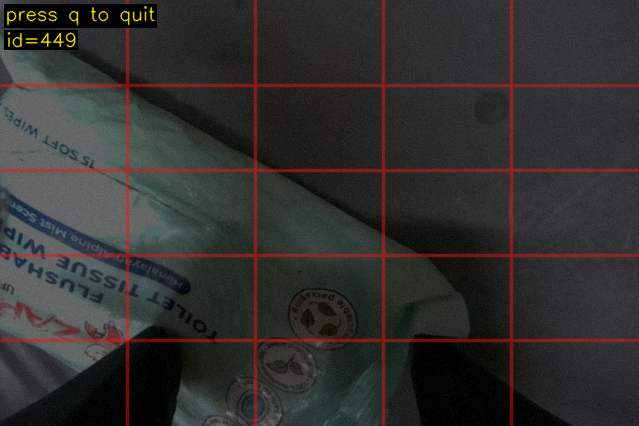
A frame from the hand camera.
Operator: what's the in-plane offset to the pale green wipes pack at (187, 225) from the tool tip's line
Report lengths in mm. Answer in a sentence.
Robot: To face the pale green wipes pack at (187, 225) head-on, the hand should translate 23 mm left and 32 mm up.
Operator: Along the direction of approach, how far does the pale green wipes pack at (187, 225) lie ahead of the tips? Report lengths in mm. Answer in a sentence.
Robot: Looking down the gripper's axis, the fingertips are behind the pale green wipes pack at (187, 225) by 6 mm.
